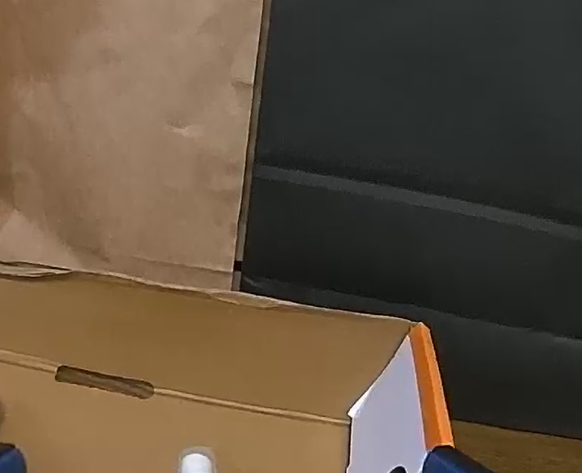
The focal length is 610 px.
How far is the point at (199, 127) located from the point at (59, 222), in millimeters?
About 119 mm.

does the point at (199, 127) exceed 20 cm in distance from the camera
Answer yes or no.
yes

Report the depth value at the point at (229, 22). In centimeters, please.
Its depth is about 33.5 cm.

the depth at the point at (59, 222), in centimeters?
Depth: 38.2 cm.

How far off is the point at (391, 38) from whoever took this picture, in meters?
Looks like 0.283 m.

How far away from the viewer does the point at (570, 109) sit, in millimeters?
Looks like 277 mm.

